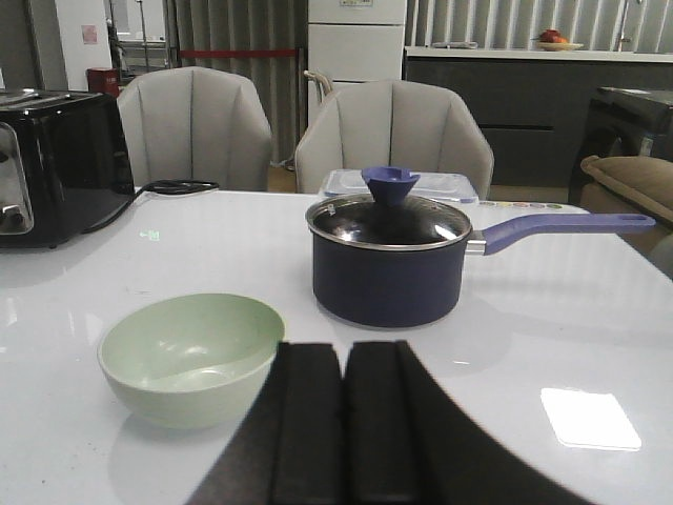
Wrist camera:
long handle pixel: (563, 225)
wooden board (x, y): not in view
